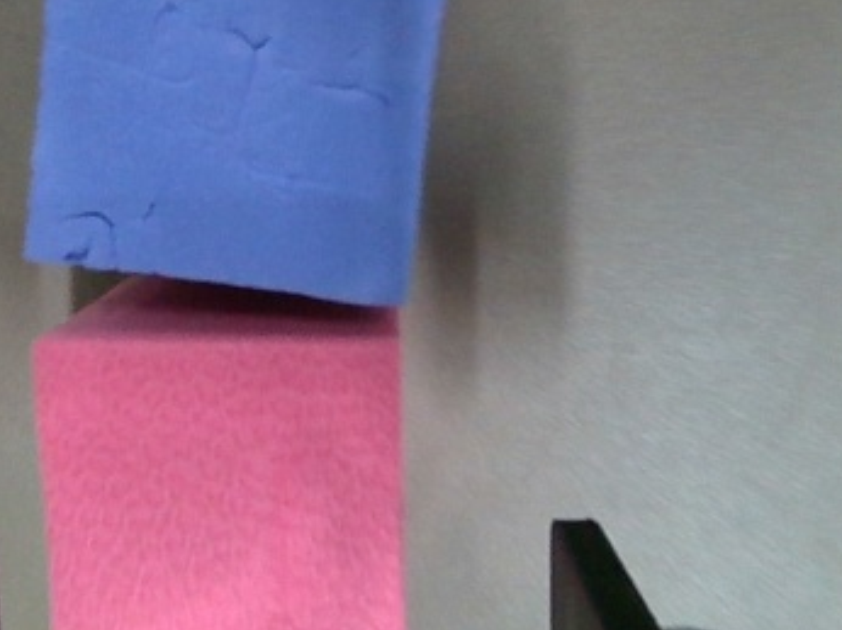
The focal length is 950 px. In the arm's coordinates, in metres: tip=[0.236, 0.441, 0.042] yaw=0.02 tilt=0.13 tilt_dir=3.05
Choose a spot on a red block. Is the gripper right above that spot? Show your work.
Red block: pixel (222, 492)
Where the gripper would land: (274, 533)
Gap right in the image ~ -0.006 m
Gap up in the image ~ 0.014 m
Image right, in the arm's axes = (cos(yaw), sin(yaw)) = (cos(0.02), sin(0.02)) = (1.000, 0.020)
Image up, in the arm's axes = (-sin(yaw), cos(yaw)) = (-0.020, 1.000)
Move = gap right * image right + gap up * image up = -0.006 * (1.000, 0.020) + 0.014 * (-0.020, 1.000) = (-0.006, 0.014) m
Goal = tip + move = (0.236, 0.441) + (-0.006, 0.014) = (0.230, 0.455) m
Length of the move = sqrt((-0.006)**2 + 0.014**2) = 0.015 m
Lined up (within 0.02 m)? 0.015 < 0.02, so yes
